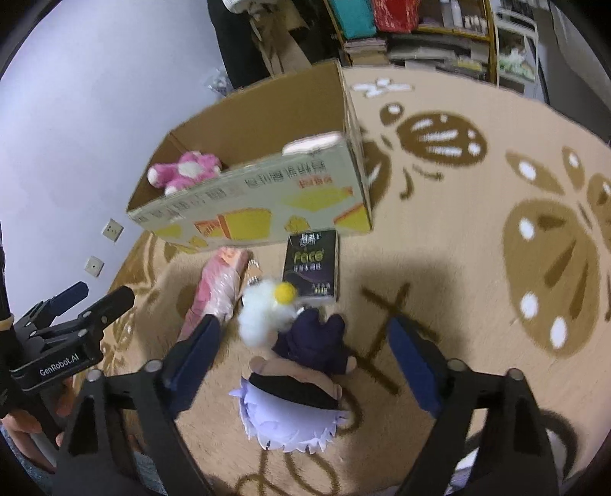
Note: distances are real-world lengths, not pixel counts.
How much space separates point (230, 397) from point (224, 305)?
3.63 inches

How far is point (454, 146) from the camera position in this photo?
21.6 centimetres

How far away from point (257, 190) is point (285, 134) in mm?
152

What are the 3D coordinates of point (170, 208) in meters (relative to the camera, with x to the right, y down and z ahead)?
(-0.122, -0.040, 0.187)

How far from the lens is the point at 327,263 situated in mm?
193

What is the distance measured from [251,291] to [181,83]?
1.198 m

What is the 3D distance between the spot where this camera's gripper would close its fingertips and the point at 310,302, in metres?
0.062

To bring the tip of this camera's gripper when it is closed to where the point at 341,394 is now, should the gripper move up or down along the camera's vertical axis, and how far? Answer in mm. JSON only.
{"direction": "down", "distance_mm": 69}

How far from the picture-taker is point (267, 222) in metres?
0.208

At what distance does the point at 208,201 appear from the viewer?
0.177 metres

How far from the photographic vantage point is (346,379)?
0.165 m

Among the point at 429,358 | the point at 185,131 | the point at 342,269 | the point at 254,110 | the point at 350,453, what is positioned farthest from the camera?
the point at 185,131

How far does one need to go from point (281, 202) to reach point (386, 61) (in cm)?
106.2

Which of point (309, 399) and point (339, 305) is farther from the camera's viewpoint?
point (339, 305)

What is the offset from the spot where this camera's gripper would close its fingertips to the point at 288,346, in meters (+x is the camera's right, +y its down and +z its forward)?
(-0.014, 0.033, 0.037)

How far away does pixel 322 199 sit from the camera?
0.172m

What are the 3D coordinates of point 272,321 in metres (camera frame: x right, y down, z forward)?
(-0.024, 0.052, 0.170)

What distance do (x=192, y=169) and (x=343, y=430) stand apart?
321 millimetres

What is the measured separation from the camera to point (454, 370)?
64 millimetres

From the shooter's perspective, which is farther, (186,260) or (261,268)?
(186,260)

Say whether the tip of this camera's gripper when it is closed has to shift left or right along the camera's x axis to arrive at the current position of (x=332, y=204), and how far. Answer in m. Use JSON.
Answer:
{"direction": "right", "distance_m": 0.020}

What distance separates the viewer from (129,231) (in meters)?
0.930

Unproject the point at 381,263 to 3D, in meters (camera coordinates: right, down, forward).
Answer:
(0.067, 0.009, 0.197)

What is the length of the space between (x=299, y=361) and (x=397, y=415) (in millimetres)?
89

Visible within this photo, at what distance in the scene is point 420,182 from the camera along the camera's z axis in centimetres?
21.6

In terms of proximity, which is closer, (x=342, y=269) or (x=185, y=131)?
(x=342, y=269)

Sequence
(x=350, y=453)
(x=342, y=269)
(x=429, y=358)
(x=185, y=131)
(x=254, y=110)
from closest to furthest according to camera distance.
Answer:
(x=429, y=358), (x=350, y=453), (x=342, y=269), (x=254, y=110), (x=185, y=131)
